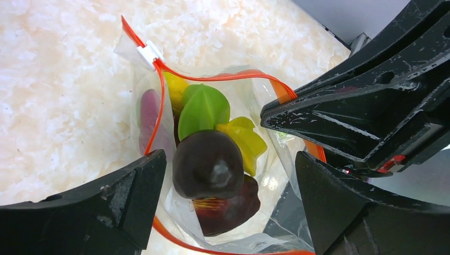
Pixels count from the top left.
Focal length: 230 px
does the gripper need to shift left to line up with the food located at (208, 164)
Yes.

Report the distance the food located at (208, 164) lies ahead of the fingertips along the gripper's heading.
Estimated 0.4 inches.

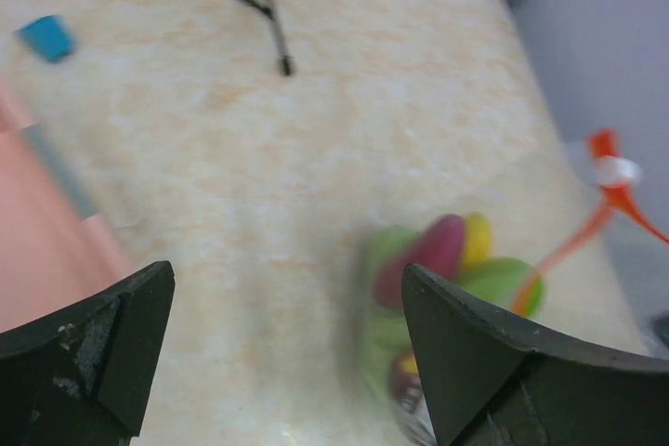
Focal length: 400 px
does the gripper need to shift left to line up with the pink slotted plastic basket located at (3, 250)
Yes.

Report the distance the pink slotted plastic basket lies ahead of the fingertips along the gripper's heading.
Estimated 4.3 inches.

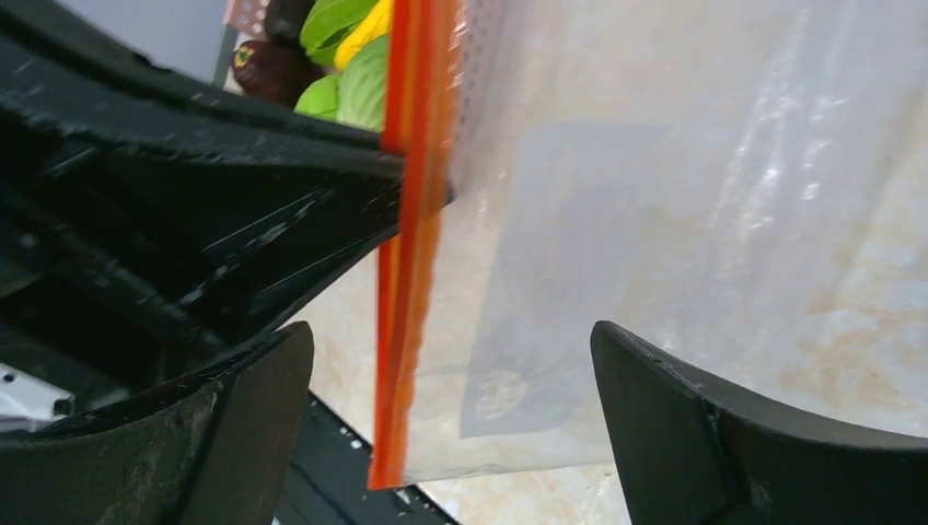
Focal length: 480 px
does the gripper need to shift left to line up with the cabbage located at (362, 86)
Yes.

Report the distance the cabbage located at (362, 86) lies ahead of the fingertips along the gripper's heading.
Estimated 9.3 inches.

